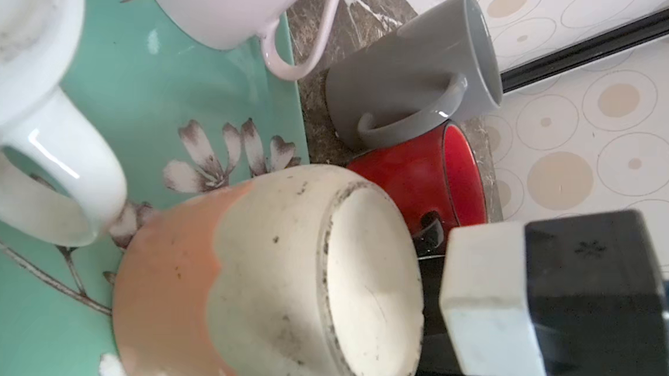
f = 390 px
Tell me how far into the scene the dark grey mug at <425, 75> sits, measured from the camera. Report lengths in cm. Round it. 27 cm
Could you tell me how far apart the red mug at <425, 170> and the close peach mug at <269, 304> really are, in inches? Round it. 7 in
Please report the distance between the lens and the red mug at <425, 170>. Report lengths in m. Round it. 0.26 m
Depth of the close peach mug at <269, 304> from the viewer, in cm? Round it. 10 cm
